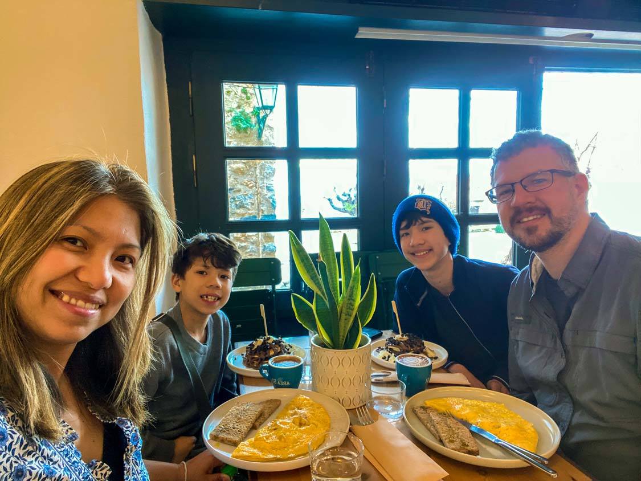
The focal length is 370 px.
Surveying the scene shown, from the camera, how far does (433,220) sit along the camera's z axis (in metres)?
1.91

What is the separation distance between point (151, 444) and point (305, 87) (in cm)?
227

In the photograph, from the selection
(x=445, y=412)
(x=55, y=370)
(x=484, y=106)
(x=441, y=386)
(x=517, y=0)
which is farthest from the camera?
(x=484, y=106)

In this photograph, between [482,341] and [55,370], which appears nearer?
[55,370]

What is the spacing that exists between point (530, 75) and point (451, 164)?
901mm

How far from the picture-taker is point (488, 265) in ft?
6.46

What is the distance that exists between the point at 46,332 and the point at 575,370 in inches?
57.9

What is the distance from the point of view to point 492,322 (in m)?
1.79

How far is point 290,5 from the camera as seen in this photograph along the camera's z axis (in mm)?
2035

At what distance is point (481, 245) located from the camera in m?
2.99

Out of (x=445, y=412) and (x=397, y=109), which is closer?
(x=445, y=412)

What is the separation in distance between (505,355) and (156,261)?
1.59 m

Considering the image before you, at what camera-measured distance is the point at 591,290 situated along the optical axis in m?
1.22

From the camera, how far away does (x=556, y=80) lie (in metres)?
2.88

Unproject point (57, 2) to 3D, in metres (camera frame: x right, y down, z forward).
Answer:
(-1.30, -1.18, 1.82)

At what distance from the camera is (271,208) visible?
103 inches

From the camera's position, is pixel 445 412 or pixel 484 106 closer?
pixel 445 412

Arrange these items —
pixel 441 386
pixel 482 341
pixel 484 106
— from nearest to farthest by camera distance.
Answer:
pixel 441 386, pixel 482 341, pixel 484 106

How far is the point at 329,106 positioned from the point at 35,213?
2.25 metres

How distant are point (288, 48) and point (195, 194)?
46.1 inches

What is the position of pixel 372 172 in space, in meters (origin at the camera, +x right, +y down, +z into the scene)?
(0.39, -0.50, 2.72)

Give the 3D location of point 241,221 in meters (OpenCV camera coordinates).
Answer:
(-0.55, -0.13, 2.57)

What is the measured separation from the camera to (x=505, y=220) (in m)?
1.50
